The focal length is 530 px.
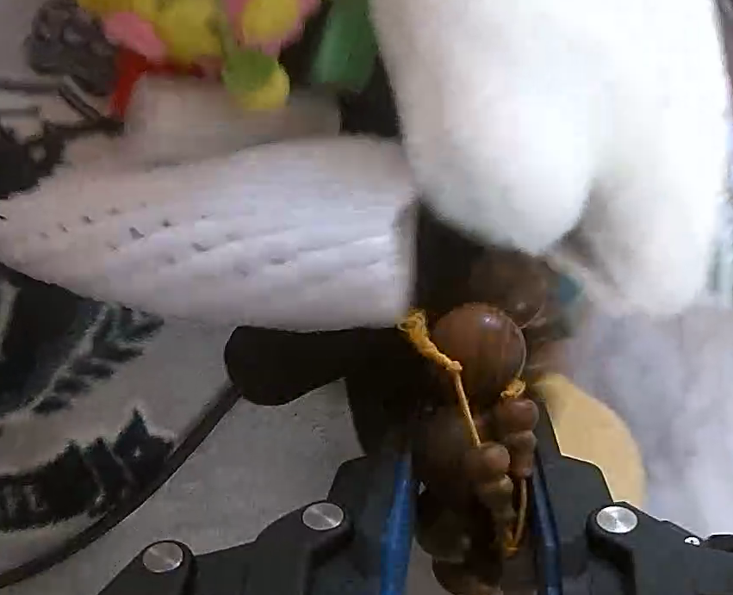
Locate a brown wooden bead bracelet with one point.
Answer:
(477, 350)

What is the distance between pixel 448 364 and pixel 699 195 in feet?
0.307

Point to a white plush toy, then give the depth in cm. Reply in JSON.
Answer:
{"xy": [550, 40], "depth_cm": 11.6}

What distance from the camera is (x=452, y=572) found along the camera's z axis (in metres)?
0.105

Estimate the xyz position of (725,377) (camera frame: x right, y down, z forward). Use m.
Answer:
(0.244, 0.059, 0.305)

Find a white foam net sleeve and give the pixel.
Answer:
(206, 238)

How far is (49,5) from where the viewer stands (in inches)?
5.78

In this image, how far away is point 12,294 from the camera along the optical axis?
0.133 m

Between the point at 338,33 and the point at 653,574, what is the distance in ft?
0.482

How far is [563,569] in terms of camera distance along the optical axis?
6.6 cm

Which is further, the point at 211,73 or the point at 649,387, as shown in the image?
the point at 649,387

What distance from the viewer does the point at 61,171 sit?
0.475 ft

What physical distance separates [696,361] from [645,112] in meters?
0.231

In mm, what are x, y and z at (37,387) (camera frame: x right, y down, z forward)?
(-97, 26, 133)

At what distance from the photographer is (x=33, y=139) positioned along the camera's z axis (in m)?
0.142

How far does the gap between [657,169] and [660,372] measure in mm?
183

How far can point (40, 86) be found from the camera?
0.473ft

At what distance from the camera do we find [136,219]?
121 millimetres

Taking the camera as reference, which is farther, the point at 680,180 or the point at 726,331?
the point at 726,331

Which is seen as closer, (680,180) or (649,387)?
(680,180)
